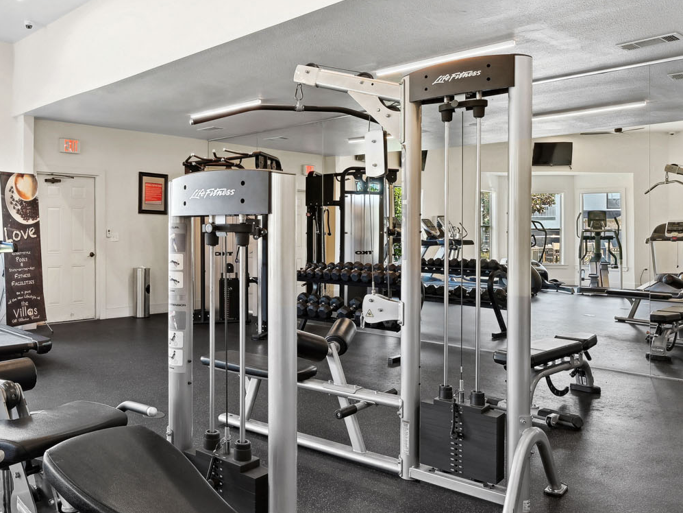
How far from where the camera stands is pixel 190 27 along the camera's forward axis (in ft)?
15.5

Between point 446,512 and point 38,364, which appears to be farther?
point 38,364

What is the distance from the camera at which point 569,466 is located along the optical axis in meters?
3.55

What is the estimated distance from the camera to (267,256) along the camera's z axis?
1.99m

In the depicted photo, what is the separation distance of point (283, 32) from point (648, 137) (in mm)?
3088

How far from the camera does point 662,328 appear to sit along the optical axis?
229 inches

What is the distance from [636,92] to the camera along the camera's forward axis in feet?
18.9

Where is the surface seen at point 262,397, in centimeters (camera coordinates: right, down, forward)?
(-58, 98, 442)

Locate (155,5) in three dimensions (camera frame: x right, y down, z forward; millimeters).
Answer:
(-1580, -2131, 5048)

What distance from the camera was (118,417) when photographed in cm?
185

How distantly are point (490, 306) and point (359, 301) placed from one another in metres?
1.23

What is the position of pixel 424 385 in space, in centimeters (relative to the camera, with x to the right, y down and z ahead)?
(59, 99, 518)

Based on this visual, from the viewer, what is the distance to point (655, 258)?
5.58 m

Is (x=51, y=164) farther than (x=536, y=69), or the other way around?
(x=51, y=164)

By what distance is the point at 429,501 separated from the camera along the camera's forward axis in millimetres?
2957

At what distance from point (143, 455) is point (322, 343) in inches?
71.7

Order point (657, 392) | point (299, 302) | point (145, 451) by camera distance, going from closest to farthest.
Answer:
point (145, 451)
point (657, 392)
point (299, 302)

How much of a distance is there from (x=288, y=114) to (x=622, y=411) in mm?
4408

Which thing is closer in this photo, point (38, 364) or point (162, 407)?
point (162, 407)

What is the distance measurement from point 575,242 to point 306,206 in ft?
10.1

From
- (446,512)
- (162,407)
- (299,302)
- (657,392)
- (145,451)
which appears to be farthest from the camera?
(299,302)

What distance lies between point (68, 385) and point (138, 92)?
118 inches

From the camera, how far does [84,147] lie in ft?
25.4
